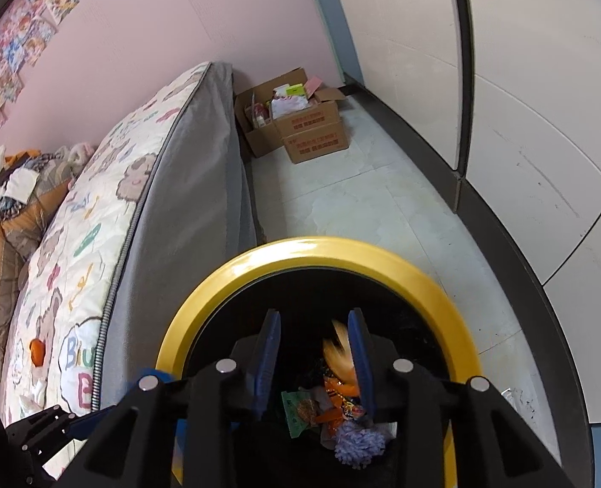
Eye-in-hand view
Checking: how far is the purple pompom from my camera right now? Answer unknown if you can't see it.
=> 24.1 cm
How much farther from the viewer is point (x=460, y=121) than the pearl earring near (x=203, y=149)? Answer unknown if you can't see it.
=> unknown
